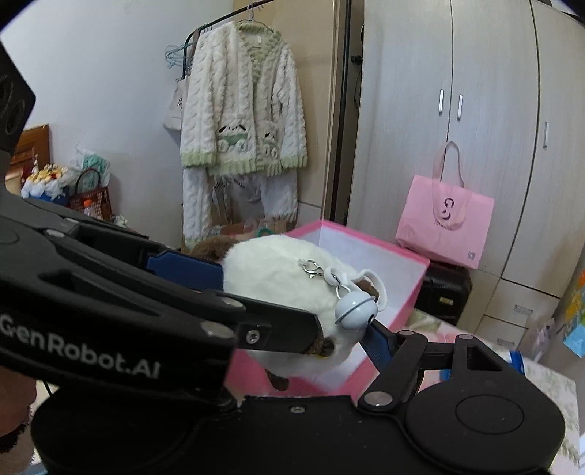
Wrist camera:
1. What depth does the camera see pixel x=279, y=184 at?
The depth is 126.2 centimeters.
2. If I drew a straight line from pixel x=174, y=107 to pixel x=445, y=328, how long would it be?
I get 151.8 centimeters.
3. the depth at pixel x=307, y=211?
136.4 centimeters.
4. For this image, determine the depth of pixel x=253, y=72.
Close to 87.3 centimeters.
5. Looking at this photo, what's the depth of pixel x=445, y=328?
Approximately 40.3 centimeters.
